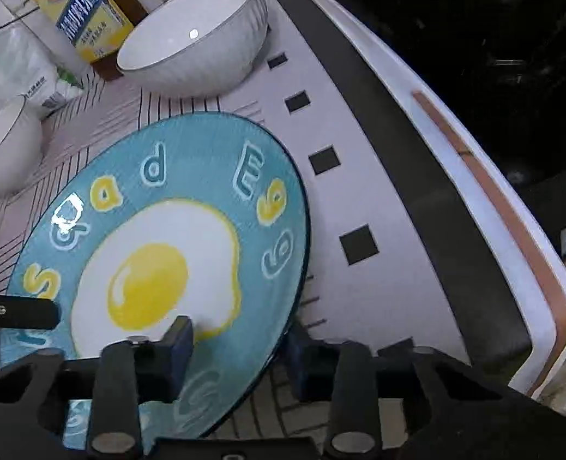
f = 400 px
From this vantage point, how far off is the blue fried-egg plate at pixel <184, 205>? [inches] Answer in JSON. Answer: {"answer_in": 8.7}
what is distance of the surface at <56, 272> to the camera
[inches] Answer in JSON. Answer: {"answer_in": 8.9}
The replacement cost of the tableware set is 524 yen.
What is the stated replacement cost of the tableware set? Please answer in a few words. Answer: 524 yen
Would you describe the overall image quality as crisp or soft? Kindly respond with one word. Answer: Soft
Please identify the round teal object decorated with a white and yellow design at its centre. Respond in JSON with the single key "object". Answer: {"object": "plate"}
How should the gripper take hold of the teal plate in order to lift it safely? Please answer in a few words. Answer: Grip it gently by the rim.
